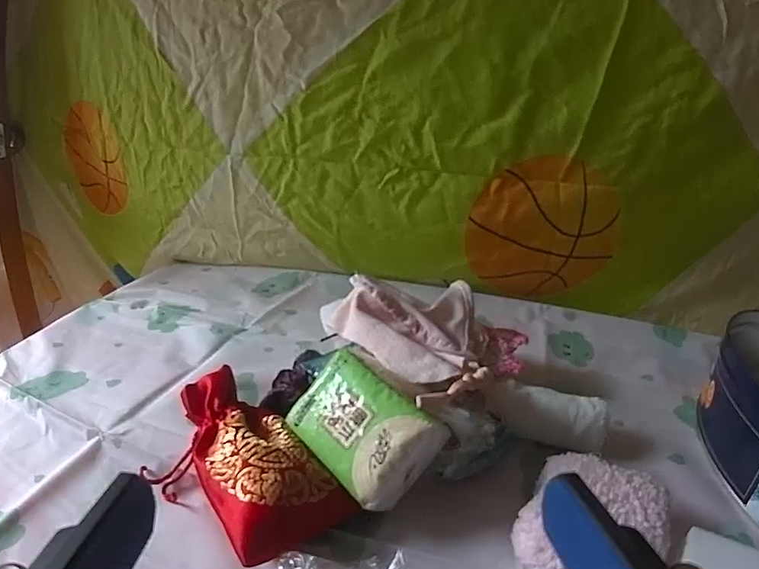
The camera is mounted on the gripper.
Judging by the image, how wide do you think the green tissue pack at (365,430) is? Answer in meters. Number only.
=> 0.05
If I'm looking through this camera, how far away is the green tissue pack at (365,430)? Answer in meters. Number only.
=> 0.21
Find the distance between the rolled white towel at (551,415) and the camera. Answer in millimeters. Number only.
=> 247
